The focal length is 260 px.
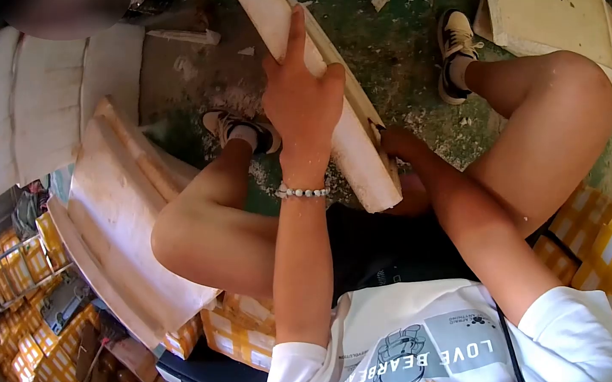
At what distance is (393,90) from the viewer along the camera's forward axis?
0.67 meters

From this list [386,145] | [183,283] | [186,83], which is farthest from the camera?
[186,83]

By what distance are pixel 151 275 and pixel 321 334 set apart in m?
0.56

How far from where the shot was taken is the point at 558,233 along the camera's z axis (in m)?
0.59

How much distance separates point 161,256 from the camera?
1.134 ft

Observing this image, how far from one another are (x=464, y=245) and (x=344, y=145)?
0.20 metres

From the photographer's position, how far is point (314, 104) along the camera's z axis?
271 mm

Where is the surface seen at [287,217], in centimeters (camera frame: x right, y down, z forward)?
(-2.3, 3.2, 31.3)

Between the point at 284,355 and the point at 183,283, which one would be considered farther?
the point at 183,283

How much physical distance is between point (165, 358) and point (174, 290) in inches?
38.14

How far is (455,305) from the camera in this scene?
0.26m

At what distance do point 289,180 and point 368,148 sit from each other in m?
0.10

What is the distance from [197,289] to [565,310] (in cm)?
73.8

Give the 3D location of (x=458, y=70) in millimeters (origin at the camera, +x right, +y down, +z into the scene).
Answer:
(343, -294, 491)

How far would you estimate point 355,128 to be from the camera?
0.31m

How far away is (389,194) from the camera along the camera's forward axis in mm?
326

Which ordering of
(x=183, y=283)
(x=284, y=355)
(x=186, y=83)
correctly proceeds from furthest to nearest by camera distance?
(x=186, y=83), (x=183, y=283), (x=284, y=355)

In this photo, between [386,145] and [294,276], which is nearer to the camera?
[294,276]

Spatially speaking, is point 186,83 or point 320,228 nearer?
point 320,228

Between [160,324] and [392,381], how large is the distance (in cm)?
81.8

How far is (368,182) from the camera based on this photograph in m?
0.32

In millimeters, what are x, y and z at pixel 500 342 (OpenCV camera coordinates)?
(189, 156, 176)

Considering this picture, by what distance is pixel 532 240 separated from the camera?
0.67 metres
